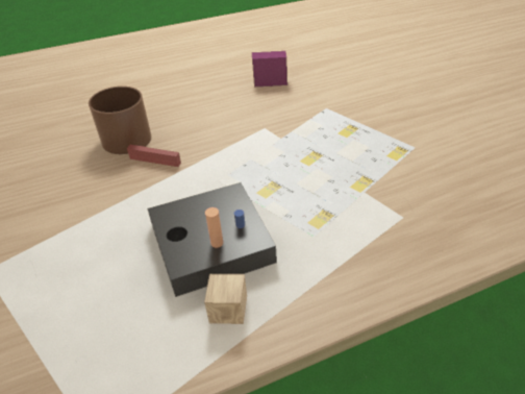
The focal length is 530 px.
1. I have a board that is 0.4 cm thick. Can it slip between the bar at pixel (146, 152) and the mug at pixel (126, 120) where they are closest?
yes
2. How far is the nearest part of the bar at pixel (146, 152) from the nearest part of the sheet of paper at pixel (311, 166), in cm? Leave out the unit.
8.5
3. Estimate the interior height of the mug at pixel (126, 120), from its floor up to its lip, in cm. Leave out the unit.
8.6
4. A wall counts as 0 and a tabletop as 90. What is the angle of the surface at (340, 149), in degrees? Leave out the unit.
90
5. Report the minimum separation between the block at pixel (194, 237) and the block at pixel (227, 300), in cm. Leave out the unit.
1.9
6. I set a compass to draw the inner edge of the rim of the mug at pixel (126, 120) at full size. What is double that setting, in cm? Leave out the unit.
8.6
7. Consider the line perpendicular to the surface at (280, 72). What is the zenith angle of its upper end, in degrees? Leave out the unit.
90
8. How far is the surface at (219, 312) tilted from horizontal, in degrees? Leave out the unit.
90
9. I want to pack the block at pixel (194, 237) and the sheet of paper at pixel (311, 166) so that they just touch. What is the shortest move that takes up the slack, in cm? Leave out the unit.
0.6
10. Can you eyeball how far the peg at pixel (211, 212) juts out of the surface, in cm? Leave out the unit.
6.0
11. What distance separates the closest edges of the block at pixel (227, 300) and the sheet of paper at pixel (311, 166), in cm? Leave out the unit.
14.4
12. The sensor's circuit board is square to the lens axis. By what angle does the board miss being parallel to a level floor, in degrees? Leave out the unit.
48
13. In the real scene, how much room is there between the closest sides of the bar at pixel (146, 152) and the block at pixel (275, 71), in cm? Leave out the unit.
28.5
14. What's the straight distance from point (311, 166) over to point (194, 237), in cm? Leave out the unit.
27.1
